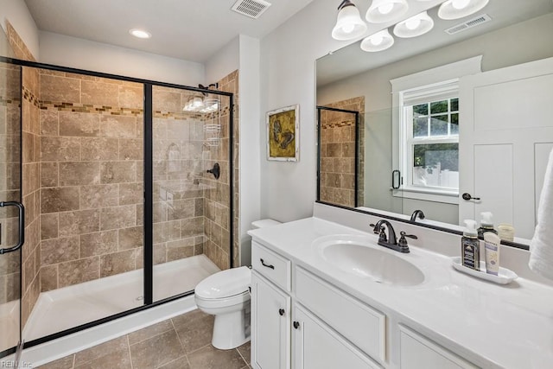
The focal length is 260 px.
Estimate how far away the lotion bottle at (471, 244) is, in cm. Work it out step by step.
Opposite edges: (470, 219), (470, 269)
Physical size ≈ 18.9 cm
Apparent size = 269 - 219 = 50 px
Depth = focal length * physical size / apparent size = 260 * 18.9 / 50 = 98.3 cm
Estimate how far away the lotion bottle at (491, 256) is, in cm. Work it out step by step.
Opposite edges: (491, 232), (494, 275)
Physical size ≈ 15.6 cm
Apparent size = sqrt((494 - 491)^2 + (275 - 232)^2) = 43 px
Depth = focal length * physical size / apparent size = 260 * 15.6 / 43 = 94.3 cm
